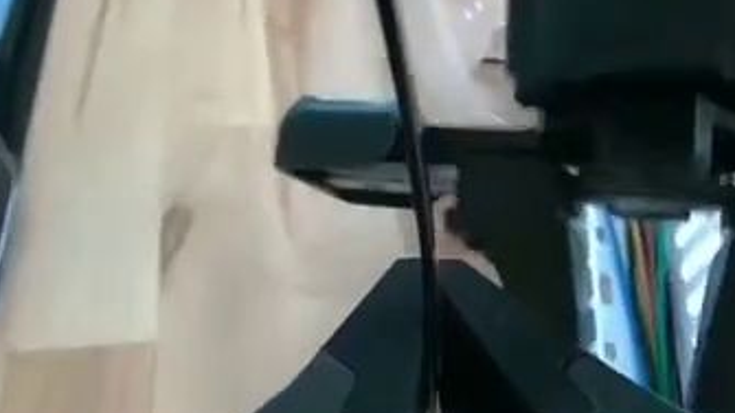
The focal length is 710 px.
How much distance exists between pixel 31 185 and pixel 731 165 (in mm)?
233

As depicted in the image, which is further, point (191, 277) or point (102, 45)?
point (102, 45)

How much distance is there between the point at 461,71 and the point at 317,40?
0.227 feet

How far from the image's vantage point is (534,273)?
6.35 inches

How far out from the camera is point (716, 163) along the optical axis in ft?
0.489

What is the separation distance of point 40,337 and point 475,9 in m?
0.248

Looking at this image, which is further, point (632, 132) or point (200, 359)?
point (200, 359)

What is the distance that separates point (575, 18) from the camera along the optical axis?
0.119 meters

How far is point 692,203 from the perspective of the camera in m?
0.151

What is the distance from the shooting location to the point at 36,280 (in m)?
0.242

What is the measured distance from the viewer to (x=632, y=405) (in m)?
0.064

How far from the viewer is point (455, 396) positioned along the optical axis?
0.088 meters

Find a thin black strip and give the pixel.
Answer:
(391, 34)

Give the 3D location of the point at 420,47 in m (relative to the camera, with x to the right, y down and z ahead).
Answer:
(0.025, -0.076, 0.335)

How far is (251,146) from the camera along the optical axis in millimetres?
288

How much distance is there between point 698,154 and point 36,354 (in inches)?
7.84

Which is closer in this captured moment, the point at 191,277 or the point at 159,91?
the point at 191,277

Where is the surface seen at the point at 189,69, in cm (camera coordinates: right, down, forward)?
(-7.8, -6.1, 31.2)
